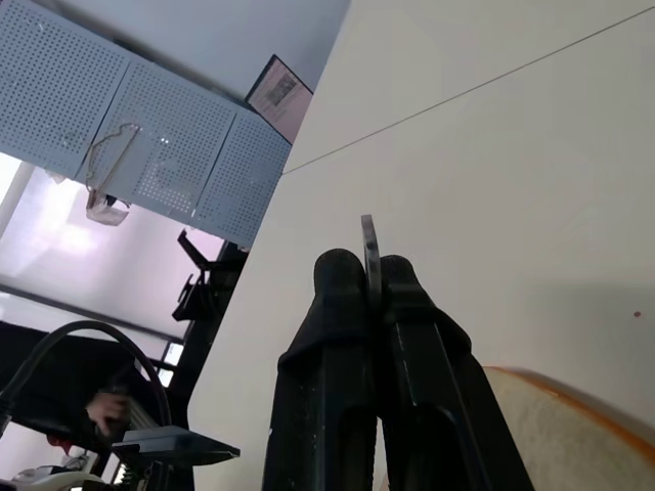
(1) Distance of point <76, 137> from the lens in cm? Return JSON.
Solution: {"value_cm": 127}
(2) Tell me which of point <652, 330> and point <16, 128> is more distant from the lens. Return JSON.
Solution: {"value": "point <16, 128>"}
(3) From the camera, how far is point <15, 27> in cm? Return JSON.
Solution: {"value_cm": 119}
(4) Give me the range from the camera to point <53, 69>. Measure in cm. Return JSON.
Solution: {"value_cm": 122}
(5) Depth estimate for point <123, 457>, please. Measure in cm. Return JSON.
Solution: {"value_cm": 24}
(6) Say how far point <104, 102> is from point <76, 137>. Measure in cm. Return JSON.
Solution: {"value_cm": 14}
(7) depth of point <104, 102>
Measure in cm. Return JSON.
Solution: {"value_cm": 128}
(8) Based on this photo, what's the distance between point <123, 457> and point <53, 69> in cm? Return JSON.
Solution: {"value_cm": 140}
